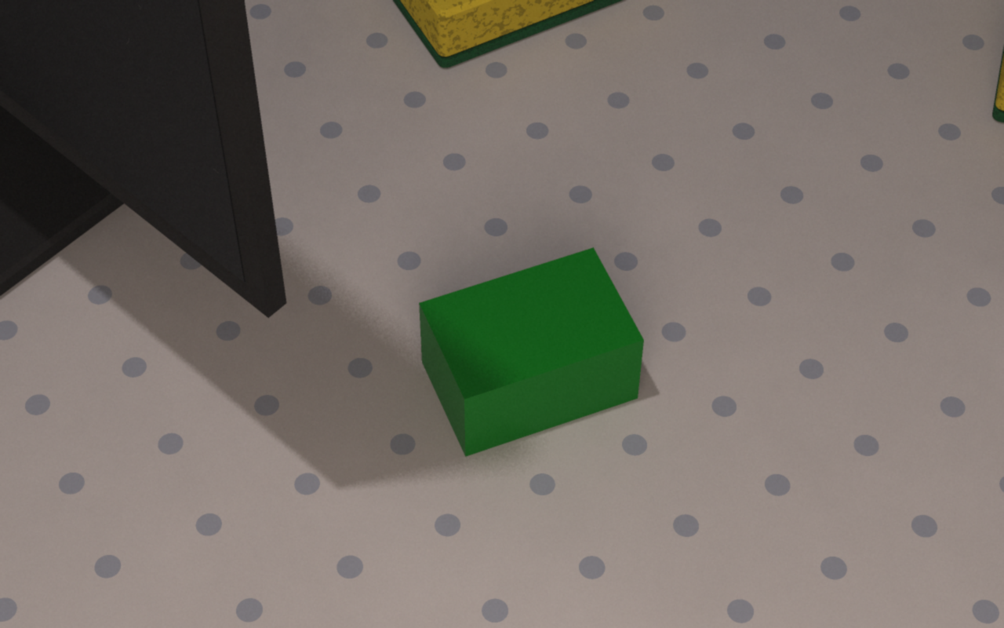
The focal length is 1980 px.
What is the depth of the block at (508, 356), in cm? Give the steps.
Actual size ~ 7.7 cm
Opposite edges: (431, 383), (630, 316)
Size in pixels = sqrt((630 - 431)**2 + (383 - 316)**2) = 210 px
Distance = focal length * actual size / size in pixels = 1980 * 7.7 / 210 = 72.6 cm
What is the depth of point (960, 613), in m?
0.685
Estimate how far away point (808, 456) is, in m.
0.723
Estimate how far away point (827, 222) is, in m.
0.788
